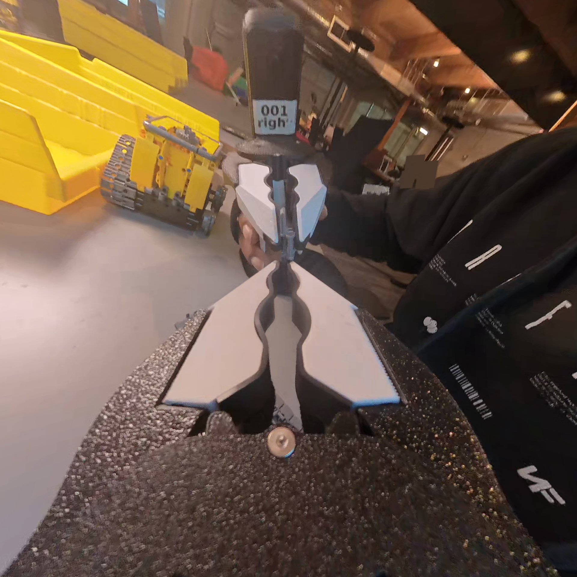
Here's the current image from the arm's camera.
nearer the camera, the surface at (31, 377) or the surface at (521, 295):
the surface at (31, 377)
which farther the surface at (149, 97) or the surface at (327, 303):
the surface at (149, 97)
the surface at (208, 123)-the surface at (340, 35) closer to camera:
the surface at (208, 123)
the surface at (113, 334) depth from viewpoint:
7.8 inches
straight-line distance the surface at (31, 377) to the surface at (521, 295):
14.9 inches
